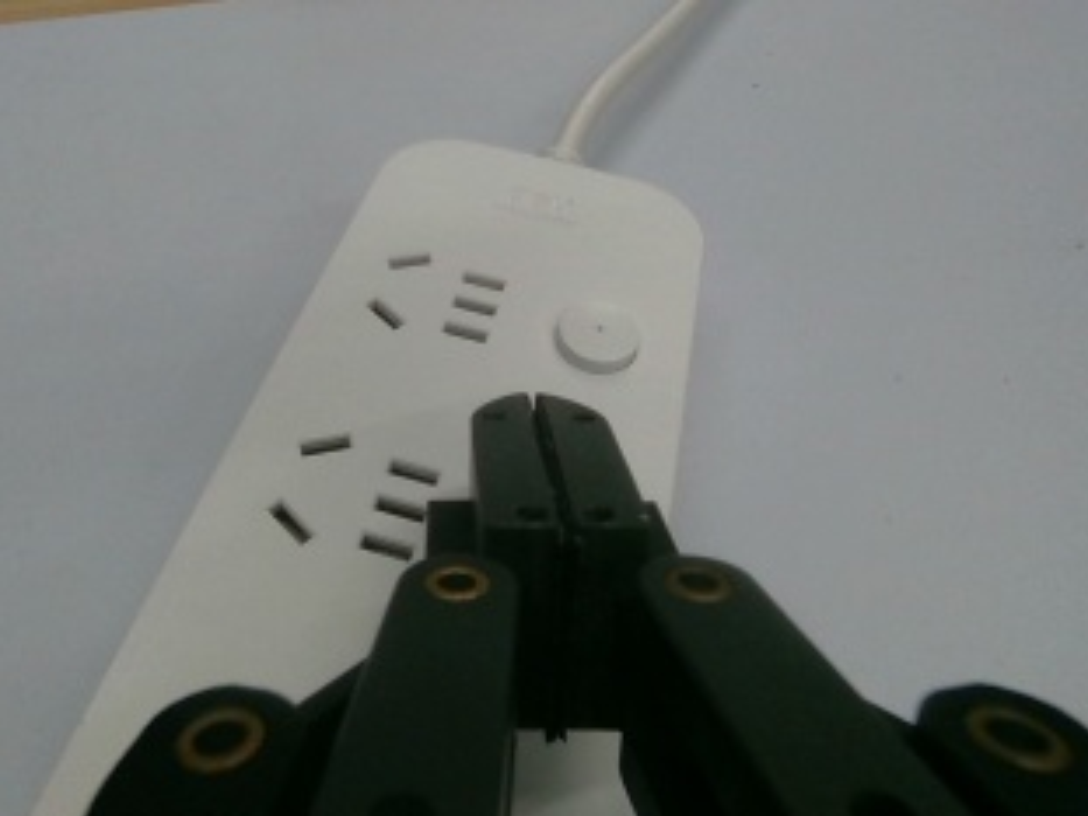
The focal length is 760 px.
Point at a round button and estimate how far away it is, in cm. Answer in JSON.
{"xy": [596, 323], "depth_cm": 13.3}
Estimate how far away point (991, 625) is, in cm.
14.4
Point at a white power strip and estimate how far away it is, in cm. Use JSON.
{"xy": [509, 285], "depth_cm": 13.9}
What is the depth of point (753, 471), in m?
0.160
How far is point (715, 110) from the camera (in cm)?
23.3
